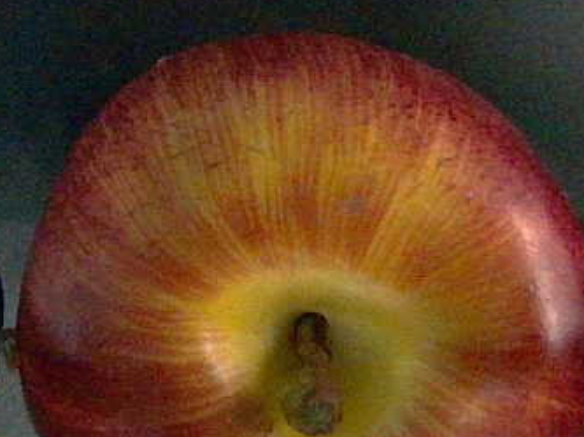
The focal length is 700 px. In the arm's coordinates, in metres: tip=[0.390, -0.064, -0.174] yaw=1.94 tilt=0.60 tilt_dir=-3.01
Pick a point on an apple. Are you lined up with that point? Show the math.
Apple: pixel (311, 306)
Where the gripper would land, going straight down: (286, 294)
Gap right in the picture ≈ -0.002 m
Gap up in the picture ≈ 0.002 m
Picture right, in the arm's axes = (cos(yaw), sin(yaw)) = (cos(1.94), sin(1.94)) = (-0.361, 0.933)
Picture up, in the arm's axes = (-sin(yaw), cos(yaw)) = (-0.933, -0.361)
Move = gap right × picture right + gap up × picture up = -0.002 × (-0.361, 0.933) + 0.002 × (-0.933, -0.361) = (-0.001, -0.003) m
Goal = tip + move = (0.390, -0.064) + (-0.001, -0.003) = (0.389, -0.067) m
Length of the move = √((-0.001)² + (-0.003)²) = 0.003 m
Lined up (within 0.02 m)? 0.003 < 0.02, so yes
